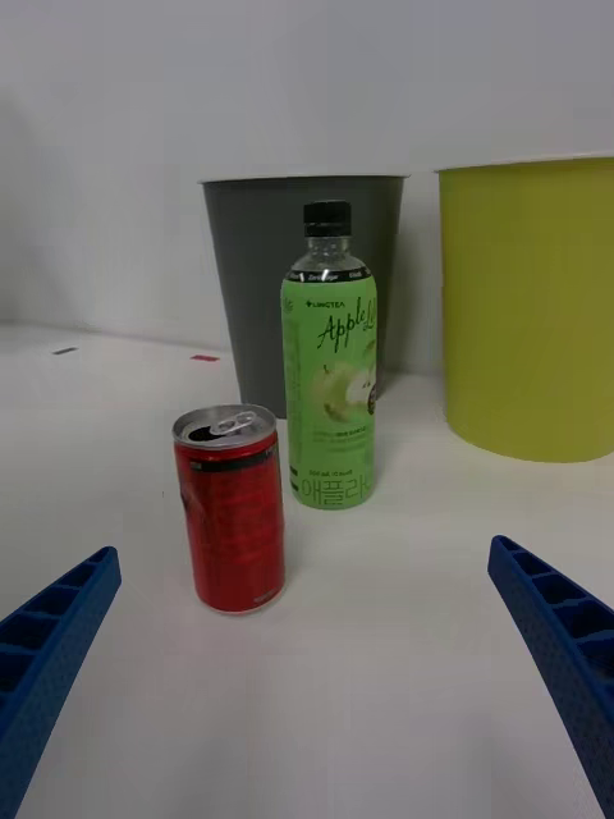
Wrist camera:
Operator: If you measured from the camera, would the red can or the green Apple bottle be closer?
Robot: the red can
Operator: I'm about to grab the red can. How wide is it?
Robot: 5.1 cm
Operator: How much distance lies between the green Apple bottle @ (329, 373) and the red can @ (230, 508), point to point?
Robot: 11.7 cm
